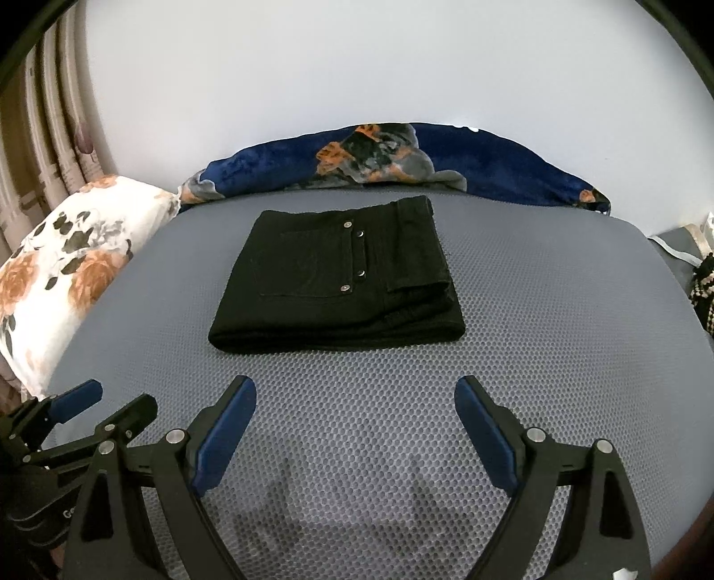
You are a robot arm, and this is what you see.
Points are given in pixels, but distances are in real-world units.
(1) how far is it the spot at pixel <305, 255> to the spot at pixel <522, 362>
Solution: ~25.8 centimetres
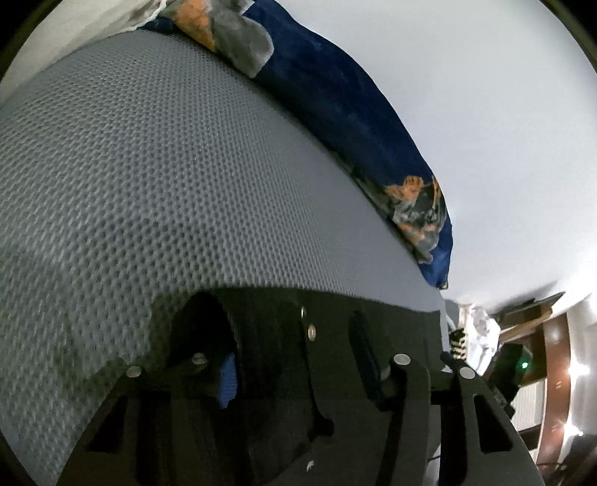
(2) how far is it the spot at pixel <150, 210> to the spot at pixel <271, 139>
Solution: ~14.5 centimetres
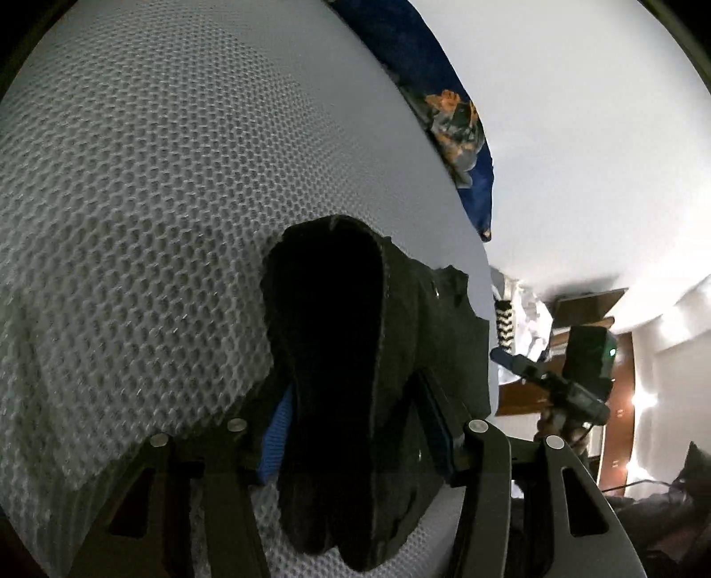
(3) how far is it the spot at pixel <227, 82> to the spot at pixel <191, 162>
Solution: ~5.9 centimetres
